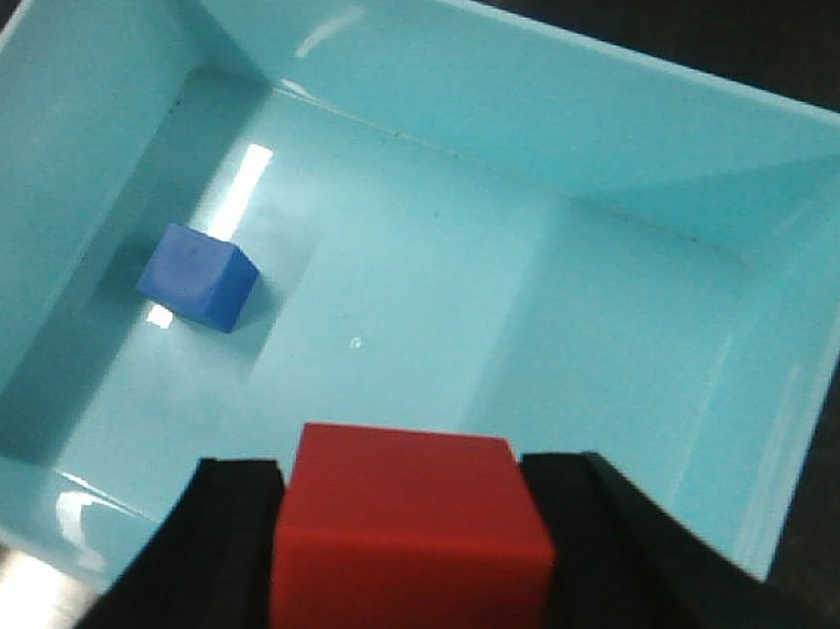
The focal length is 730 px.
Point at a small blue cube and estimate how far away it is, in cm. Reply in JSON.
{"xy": [198, 277], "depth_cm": 32.2}
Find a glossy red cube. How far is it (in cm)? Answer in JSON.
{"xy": [404, 486], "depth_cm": 10.0}
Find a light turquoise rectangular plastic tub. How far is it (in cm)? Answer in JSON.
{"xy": [14, 171], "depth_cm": 31.1}
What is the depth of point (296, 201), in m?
0.366
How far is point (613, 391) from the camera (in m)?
0.322
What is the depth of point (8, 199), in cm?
31.3
